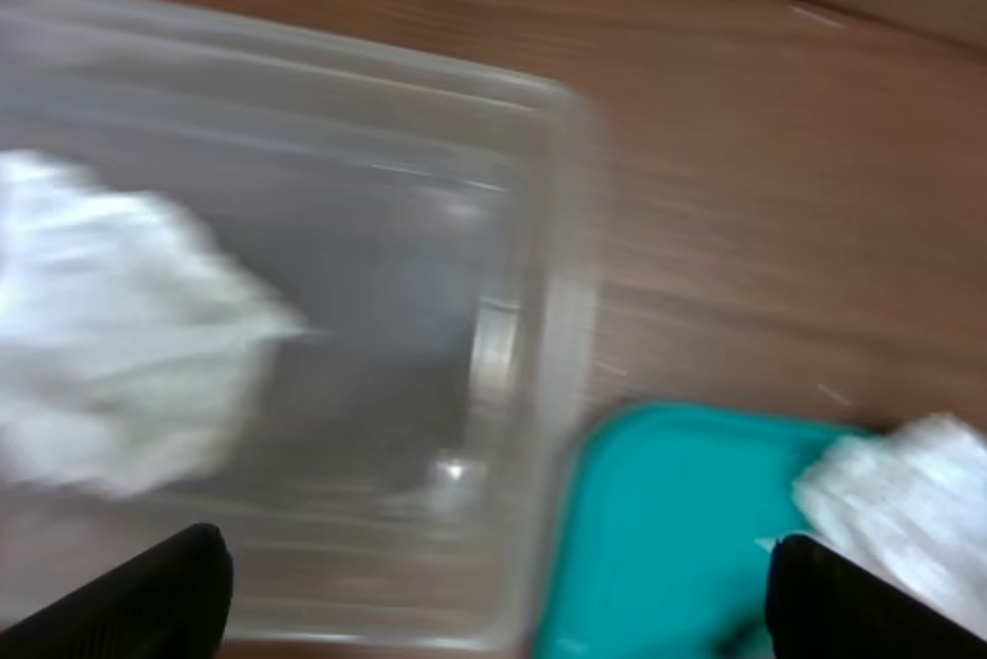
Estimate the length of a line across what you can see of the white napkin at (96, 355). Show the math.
Physical size ~ 12.7 cm
Edges: (52, 482), (153, 195)
Size in pixels = sqrt((153 - 52)**2 + (482 - 195)**2) = 304 px
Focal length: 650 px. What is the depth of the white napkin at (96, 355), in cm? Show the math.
Distance from the camera = focal length * physical size / size in pixels = 650 * 12.7 / 304 = 27.2 cm
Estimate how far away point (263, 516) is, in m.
0.297
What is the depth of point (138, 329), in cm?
26.6
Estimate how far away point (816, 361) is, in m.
0.335
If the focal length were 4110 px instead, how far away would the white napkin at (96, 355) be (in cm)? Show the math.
Distance from the camera = focal length * physical size / size in pixels = 4110 * 12.7 / 304 = 171.7 cm
